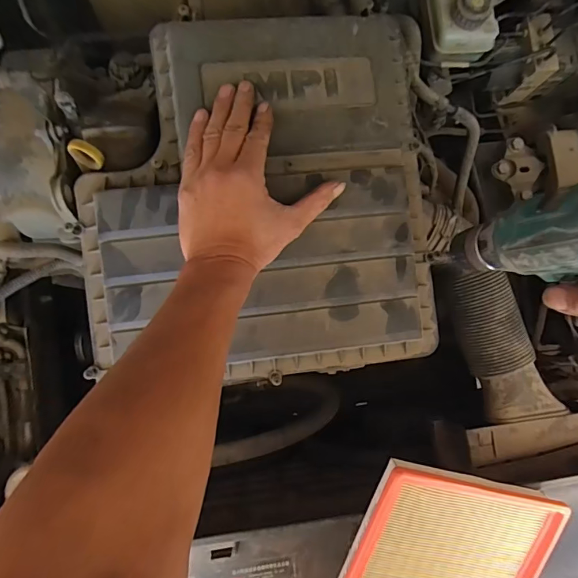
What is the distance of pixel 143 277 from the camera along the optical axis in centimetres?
41.3

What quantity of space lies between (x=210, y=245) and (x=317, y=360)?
0.535 feet

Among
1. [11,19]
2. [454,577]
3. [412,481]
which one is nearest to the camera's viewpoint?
[412,481]

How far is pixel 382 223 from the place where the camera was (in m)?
0.43

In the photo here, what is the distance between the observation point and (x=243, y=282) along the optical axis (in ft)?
1.16

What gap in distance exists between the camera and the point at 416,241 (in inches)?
17.92

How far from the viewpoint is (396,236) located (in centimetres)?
43.0

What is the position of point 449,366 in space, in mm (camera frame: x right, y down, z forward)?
(258, 125, 697)

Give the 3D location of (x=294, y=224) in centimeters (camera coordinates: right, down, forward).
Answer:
(0.5, -5.7, 38.4)

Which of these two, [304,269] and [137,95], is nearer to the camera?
[304,269]

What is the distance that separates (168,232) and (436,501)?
0.36 m

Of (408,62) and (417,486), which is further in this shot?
(408,62)

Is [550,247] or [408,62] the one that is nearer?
[550,247]

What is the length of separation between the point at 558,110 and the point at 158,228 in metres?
0.74

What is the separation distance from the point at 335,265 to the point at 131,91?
30.1 cm

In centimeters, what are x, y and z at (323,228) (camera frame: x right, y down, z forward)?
(3.3, -5.8, 41.6)

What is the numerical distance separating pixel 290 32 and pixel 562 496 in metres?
0.57

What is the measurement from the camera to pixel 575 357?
1.715 ft

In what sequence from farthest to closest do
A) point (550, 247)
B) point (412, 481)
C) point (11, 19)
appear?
point (11, 19)
point (412, 481)
point (550, 247)

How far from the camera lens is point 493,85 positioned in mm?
705

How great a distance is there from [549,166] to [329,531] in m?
0.64

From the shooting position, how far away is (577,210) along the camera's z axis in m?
0.26

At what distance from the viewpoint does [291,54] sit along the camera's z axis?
0.41 meters
